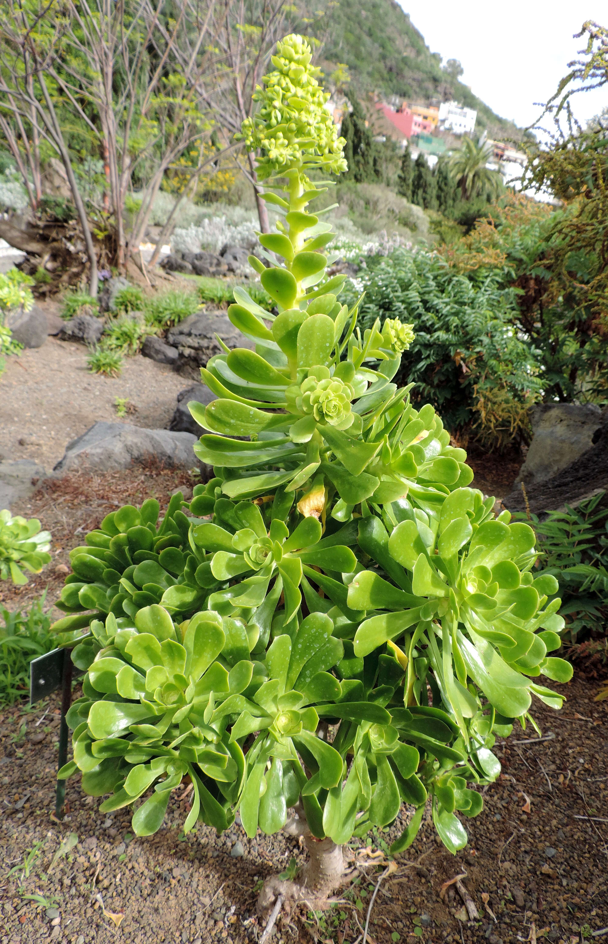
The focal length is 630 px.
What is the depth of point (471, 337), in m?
2.272
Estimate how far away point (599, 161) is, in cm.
158.9
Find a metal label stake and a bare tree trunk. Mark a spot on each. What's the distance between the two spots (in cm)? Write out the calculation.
Metal label stake: pixel (42, 687), depth: about 83.4 cm
Bare tree trunk: pixel (74, 190), depth: about 401.6 cm
Offset in the image plane: about 236.9 cm
Depth offset = 401.6 - 83.4 = 318.2 cm
Straight-line distance = sqrt(offset in the image plane^2 + depth offset^2) = sqrt(236.9^2 + 318.2^2) = 396.7 cm
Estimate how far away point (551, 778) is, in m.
0.983
